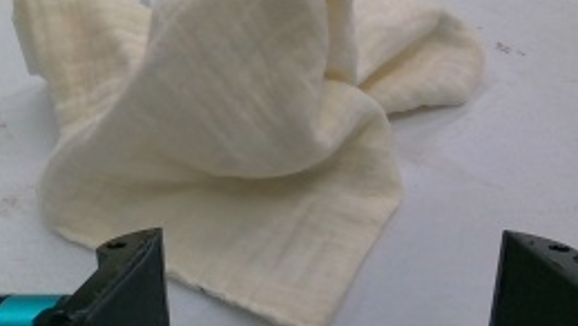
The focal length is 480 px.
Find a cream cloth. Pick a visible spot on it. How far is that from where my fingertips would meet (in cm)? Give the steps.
Where the fingertips would meet: pixel (327, 264), depth ~ 11.2 cm
Cream cloth: pixel (226, 92), depth ~ 15.0 cm
Ahead = object depth - fingertip depth = 15.0 - 11.2 = 3.8 cm
Right of the fingertips ~ -2.8 cm
Down from the fingertips ~ -5.1 cm
Straight-line distance = sqrt(ahead**2 + right**2 + down**2) = sqrt(3.8**2 + (-2.8)**2 + (-5.1)**2) = 6.9 cm
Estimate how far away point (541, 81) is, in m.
0.235
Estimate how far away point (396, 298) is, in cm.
16.1
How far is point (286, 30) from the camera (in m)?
0.143
